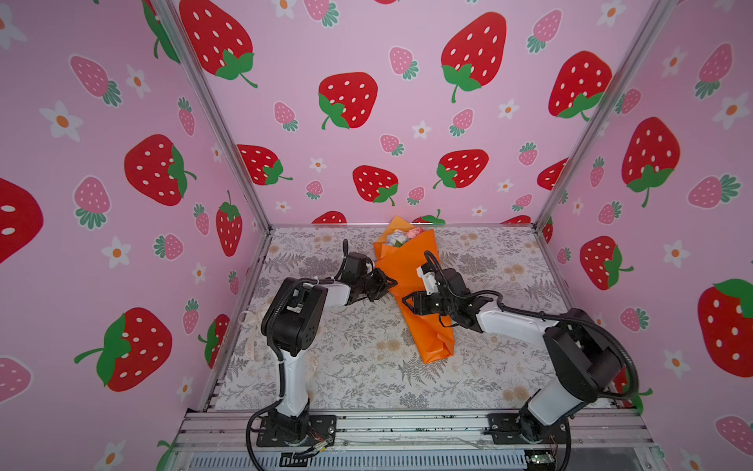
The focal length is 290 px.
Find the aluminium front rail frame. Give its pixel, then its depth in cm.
(211, 439), 75.0 cm
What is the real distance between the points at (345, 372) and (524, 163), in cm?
95.4
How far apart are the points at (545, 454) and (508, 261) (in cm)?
62.8
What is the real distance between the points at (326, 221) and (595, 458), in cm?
117.2
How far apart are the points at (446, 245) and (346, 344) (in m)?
0.56
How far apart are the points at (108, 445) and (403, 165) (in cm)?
105.8
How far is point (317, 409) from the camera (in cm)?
79.0
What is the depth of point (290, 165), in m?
1.06
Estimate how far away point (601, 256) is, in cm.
91.5
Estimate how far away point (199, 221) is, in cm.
83.9
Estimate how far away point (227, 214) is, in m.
0.99
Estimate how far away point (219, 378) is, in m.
0.87
